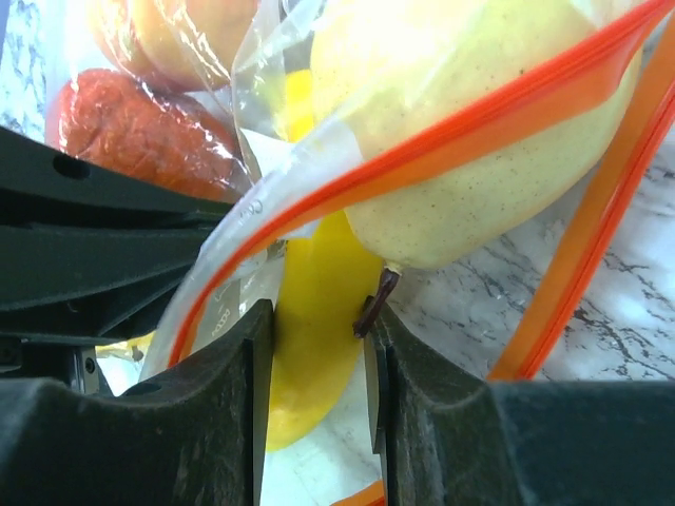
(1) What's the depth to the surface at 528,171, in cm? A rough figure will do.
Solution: Roughly 9 centimeters
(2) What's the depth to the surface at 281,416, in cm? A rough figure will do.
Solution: Roughly 15 centimeters
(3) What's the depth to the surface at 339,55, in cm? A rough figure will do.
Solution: Roughly 9 centimeters
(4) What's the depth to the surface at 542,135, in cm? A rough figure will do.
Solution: Roughly 8 centimeters
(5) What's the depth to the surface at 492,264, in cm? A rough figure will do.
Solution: Roughly 14 centimeters
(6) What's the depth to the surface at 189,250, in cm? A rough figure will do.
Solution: Roughly 13 centimeters
